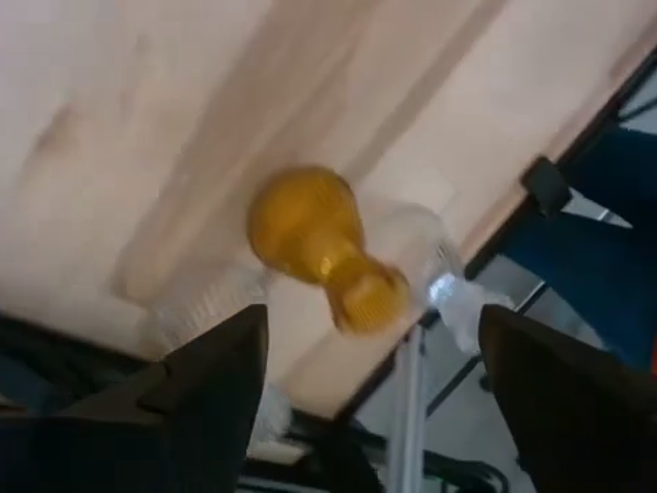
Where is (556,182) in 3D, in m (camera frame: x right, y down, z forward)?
(0.180, -0.050, 0.345)

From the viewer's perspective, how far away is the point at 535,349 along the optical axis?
81 mm

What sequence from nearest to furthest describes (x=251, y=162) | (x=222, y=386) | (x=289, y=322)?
(x=222, y=386) → (x=251, y=162) → (x=289, y=322)

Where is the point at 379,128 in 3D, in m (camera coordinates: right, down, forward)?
(0.034, -0.078, 0.291)

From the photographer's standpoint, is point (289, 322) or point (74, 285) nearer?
point (74, 285)

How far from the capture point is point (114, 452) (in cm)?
4.6

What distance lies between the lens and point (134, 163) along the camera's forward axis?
0.23m

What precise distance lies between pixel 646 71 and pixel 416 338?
27.3 cm

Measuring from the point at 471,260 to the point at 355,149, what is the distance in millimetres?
148

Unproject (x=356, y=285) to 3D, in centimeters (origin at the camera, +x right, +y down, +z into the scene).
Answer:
(1.4, 1.9, 21.8)

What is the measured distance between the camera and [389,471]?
0.31 metres

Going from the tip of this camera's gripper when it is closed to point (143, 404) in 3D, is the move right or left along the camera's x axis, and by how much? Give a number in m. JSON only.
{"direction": "left", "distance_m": 0.038}

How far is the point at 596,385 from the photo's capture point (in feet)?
0.21

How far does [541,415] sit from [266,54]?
22.1cm

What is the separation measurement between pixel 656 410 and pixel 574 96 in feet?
1.20

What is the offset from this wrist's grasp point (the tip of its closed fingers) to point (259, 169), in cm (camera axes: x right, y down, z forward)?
(-5.4, -6.7, 15.8)

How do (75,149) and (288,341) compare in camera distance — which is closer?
(75,149)

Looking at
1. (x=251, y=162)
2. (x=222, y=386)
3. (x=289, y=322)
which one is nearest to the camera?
(x=222, y=386)

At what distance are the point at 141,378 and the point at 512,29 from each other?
12.85 inches

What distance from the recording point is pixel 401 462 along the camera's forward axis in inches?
12.23

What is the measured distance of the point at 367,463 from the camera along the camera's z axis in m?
0.33

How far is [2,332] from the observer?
0.22 meters

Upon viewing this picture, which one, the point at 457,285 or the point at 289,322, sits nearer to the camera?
the point at 457,285

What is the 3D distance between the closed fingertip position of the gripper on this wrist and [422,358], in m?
0.26

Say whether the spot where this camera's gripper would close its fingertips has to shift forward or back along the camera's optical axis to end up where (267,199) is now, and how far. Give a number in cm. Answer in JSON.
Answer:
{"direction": "forward", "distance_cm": 15.2}

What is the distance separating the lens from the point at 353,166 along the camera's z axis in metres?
0.30

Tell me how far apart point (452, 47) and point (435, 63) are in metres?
0.01
